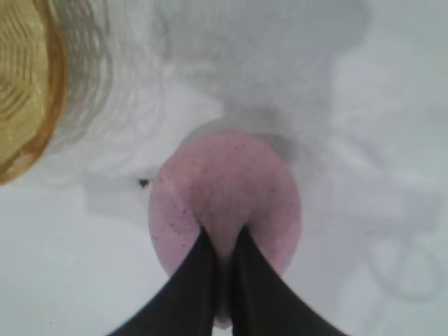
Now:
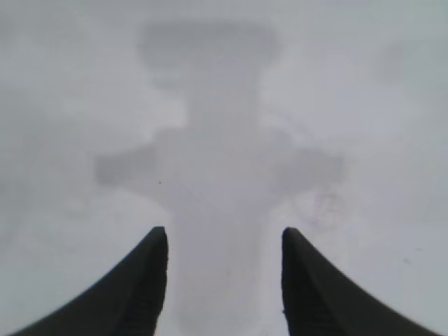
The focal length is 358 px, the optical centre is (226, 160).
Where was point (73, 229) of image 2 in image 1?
[324, 201]
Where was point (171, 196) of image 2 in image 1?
out of view
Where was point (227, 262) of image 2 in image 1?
out of view
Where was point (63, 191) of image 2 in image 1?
[342, 146]
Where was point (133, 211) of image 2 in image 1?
[421, 213]
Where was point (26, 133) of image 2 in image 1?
[344, 43]
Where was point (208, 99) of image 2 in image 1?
out of view
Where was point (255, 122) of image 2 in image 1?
out of view
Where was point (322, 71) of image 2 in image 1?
out of view
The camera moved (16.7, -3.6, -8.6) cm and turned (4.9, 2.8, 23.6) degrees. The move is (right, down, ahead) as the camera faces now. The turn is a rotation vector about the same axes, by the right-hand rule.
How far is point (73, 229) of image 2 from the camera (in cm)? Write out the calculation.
In image 1: (324, 201)
Lens distortion: small
Without the rotation = (324, 201) rotated by (-4.9, -2.8, -23.6) degrees = (321, 192)
Shift in x = 321 - 73 = 248 px
Pixels from centre = 321 - 226 = 95 px
Depth = (focal length * move right - pixels from centre * move ahead) / shift = (358 * 16.7 - 95 * (-8.6)) / 248 = (5978.6 - (-817)) / 248 = 6795.6 / 248 = 27.4 cm
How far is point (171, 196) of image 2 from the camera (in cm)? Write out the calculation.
In image 1: out of view, so can't triangulate
Depth by eye ≈ 27.2 cm
